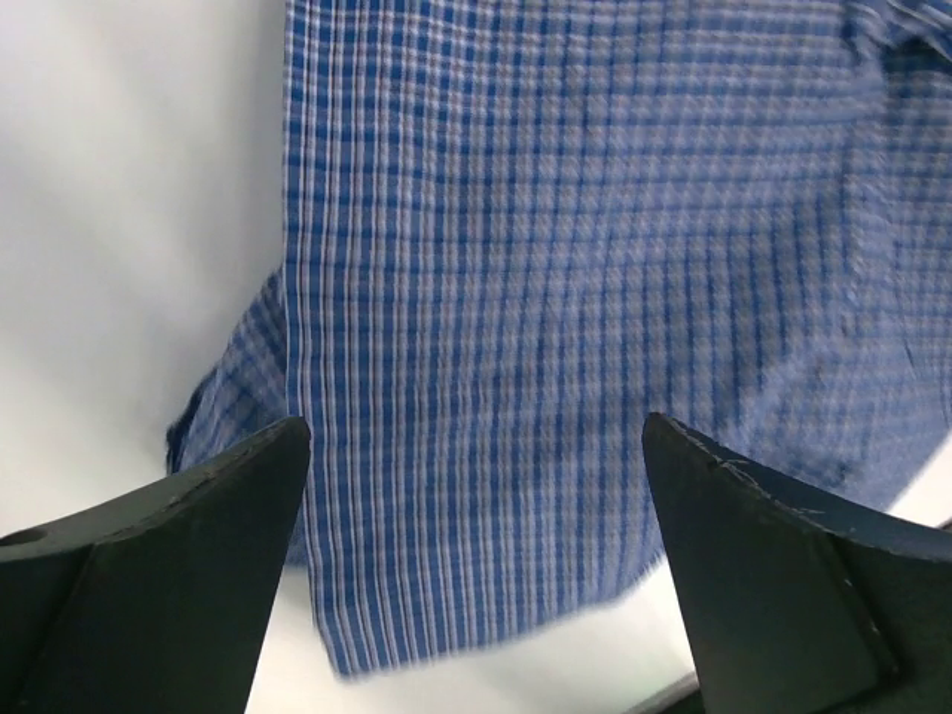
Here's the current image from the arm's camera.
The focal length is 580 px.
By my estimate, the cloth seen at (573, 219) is 21.3 centimetres from the camera.
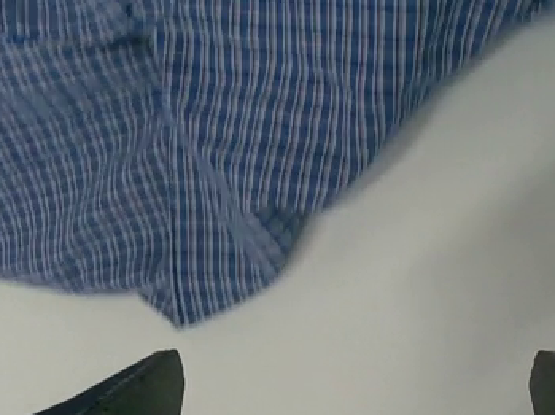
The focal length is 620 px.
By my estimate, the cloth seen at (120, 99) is 29.0 centimetres from the camera.
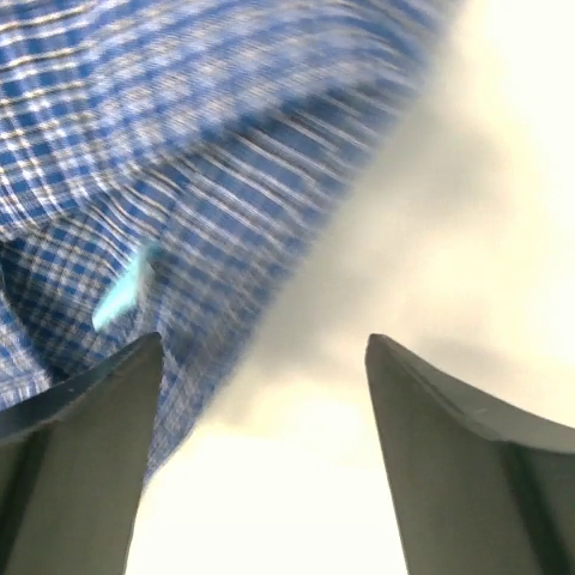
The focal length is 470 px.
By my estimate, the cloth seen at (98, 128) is 13.3 centimetres from the camera.
